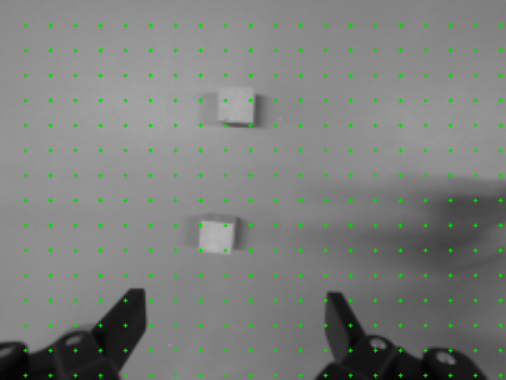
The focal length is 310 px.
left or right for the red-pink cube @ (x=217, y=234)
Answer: Left
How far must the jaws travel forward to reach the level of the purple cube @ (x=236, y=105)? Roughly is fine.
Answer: 373 millimeters
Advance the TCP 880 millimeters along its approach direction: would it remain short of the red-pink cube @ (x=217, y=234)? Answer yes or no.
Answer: No
